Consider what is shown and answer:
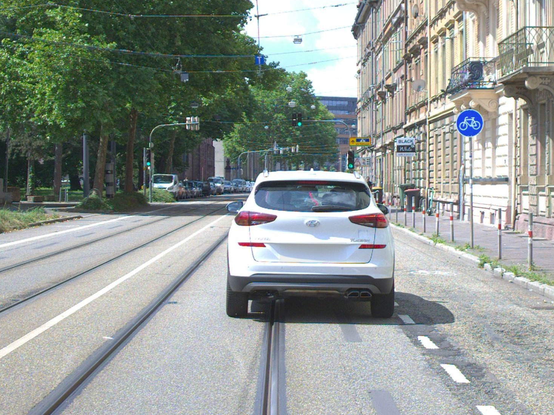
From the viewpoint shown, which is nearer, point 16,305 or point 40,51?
point 16,305

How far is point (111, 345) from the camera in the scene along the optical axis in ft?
39.3

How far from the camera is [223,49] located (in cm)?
6159

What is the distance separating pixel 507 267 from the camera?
22.5m

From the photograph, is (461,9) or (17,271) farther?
(461,9)

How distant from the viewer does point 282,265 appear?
13.3 m

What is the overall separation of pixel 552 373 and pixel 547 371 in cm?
14

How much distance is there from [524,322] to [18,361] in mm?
6011

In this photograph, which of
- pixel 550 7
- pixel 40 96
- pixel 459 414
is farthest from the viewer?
pixel 40 96

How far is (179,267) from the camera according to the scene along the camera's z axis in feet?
72.7

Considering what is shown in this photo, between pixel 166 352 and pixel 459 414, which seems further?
pixel 166 352

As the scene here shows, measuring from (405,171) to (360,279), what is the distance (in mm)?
62932

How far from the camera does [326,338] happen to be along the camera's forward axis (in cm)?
1257

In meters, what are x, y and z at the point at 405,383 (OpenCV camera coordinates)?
(0.98, 1.33, 9.83)

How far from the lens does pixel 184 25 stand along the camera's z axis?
6078 cm

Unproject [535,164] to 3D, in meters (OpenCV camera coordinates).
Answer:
(7.13, -1.18, 35.65)

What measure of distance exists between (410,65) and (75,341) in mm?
62067

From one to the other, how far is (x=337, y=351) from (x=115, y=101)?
145ft

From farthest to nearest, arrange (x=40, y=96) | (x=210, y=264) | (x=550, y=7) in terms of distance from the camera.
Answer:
1. (x=40, y=96)
2. (x=550, y=7)
3. (x=210, y=264)

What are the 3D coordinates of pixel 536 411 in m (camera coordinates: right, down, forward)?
(1.77, 1.38, 8.81)

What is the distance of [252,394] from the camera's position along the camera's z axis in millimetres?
9221

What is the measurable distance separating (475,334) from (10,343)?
4627 millimetres

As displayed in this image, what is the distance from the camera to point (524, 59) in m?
36.1
